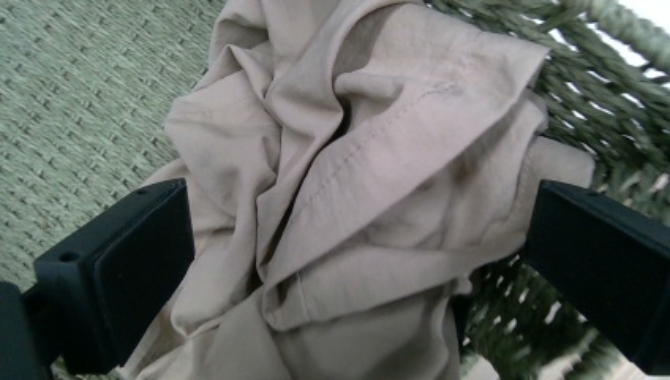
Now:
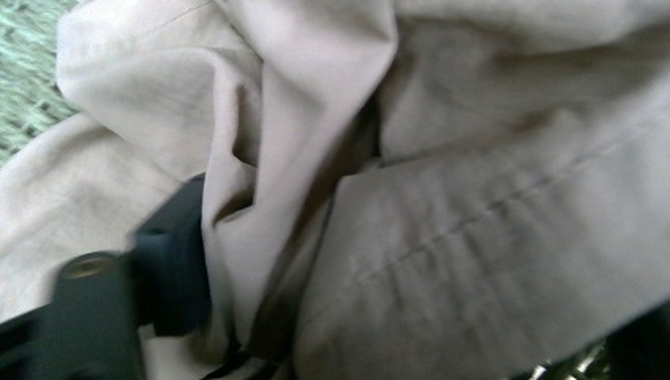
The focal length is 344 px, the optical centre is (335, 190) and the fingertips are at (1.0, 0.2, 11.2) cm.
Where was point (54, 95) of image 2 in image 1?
[151, 146]
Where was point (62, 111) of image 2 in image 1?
[155, 156]
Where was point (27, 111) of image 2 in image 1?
[135, 156]
